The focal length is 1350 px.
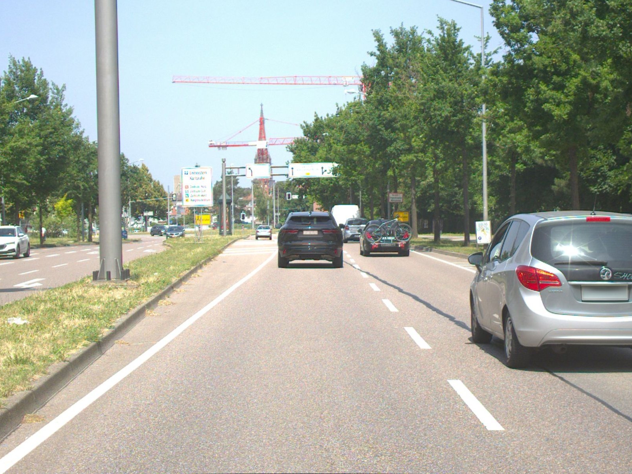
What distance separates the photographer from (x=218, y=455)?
28.6 ft

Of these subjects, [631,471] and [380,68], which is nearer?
[631,471]

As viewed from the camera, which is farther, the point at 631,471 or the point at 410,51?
the point at 410,51

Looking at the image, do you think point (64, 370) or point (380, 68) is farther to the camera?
point (380, 68)

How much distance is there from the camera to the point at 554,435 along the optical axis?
9.57m

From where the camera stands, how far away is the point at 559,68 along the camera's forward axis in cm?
3629

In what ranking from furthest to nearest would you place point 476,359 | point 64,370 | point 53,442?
point 476,359, point 64,370, point 53,442

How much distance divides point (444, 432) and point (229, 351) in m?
5.85

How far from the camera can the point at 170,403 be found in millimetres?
10979

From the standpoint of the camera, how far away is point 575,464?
8505 mm

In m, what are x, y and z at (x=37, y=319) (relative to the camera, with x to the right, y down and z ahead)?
(-3.36, 0.99, 16.32)

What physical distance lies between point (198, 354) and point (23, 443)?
5804 millimetres

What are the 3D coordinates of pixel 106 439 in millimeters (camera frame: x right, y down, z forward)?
(-1438, 1380, 9278)

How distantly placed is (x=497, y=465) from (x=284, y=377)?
459 cm

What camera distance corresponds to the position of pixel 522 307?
13.1 meters

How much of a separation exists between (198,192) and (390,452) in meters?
62.1

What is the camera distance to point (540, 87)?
37805 mm

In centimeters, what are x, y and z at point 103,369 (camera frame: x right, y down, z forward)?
(-208, 130, 1327)

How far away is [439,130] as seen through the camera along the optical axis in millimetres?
60376

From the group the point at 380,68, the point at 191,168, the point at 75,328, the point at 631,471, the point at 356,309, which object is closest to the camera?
the point at 631,471

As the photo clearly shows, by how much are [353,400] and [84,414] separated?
94.1 inches

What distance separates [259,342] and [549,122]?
22.8 metres

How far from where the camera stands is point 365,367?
45.2 feet
